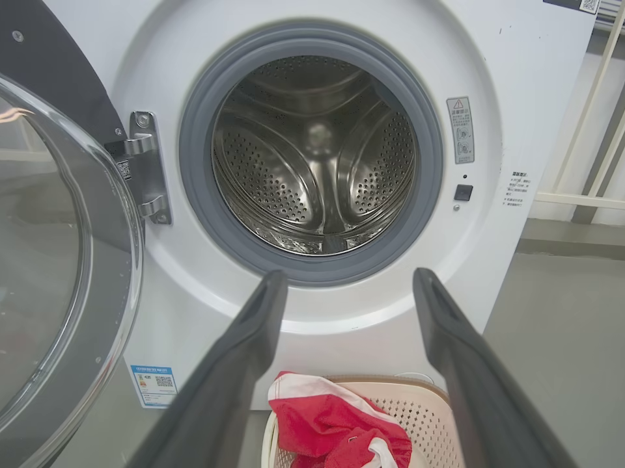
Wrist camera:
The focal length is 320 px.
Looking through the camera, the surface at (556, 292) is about 105.2 cm away.
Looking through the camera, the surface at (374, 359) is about 53.8 cm away.
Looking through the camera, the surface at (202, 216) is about 45.8 cm away.
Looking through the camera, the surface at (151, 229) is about 46.9 cm away.
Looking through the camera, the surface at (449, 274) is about 46.4 cm away.
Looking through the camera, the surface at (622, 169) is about 142.2 cm away.
